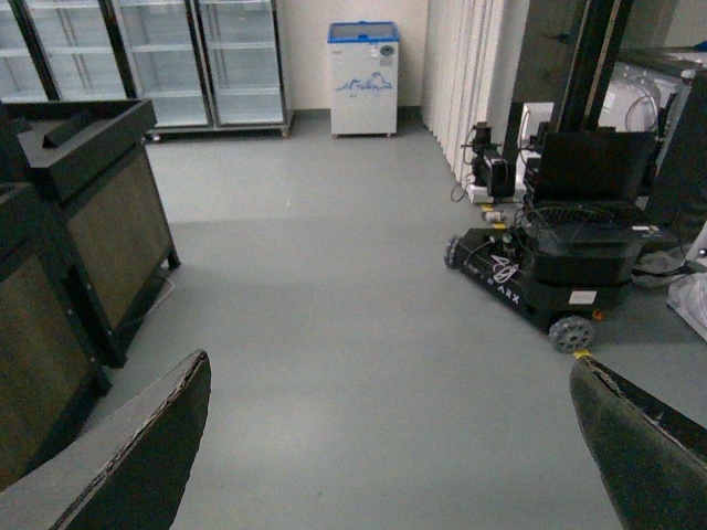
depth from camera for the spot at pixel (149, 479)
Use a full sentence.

Seen from the camera, the spot at pixel (149, 479) lies at a depth of 0.076 meters.

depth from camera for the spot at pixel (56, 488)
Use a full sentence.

Seen from the camera, the spot at pixel (56, 488) lies at a depth of 0.061 meters.

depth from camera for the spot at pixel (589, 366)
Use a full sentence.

Seen from the camera, the spot at pixel (589, 366) lies at a depth of 0.094 meters.

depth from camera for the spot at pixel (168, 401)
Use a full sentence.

Seen from the camera, the spot at pixel (168, 401) lies at a depth of 0.080 meters.

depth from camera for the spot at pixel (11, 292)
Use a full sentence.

Seen from the camera, the spot at pixel (11, 292) lies at a depth of 0.935 meters.

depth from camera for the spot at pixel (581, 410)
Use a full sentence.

Seen from the camera, the spot at pixel (581, 410) lies at a depth of 0.096 meters.

